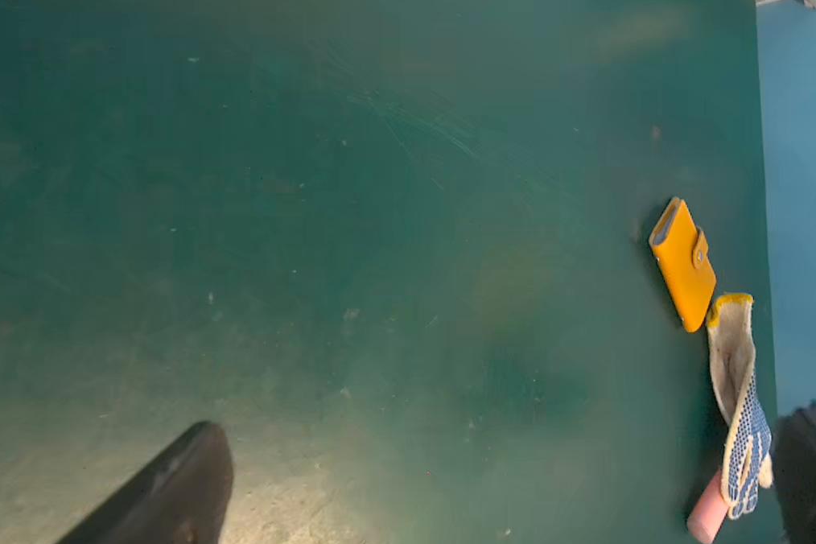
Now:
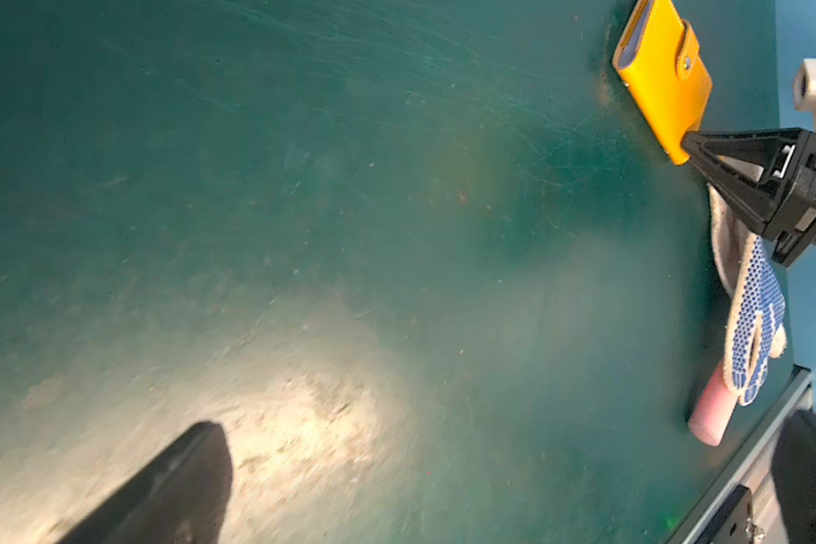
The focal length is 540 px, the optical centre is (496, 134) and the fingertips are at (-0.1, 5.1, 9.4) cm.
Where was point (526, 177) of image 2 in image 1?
[568, 306]
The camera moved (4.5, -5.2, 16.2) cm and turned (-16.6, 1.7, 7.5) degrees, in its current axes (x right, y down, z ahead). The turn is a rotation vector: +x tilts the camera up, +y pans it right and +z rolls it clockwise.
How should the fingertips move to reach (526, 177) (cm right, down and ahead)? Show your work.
Same point in image 1: (568, 306)
Lens distortion: small, but non-square pixels can throw off triangulation
Depth ≈ 29.9 cm
Right of the camera ≈ 1.6 cm
Down from the camera ≈ 2.2 cm
Offset = (right, down, depth) - fingertips = (1.6, 2.2, 29.9) - (-0.1, 5.1, 9.4) = (1.7, -2.9, 20.5) cm
Between the fingers? no
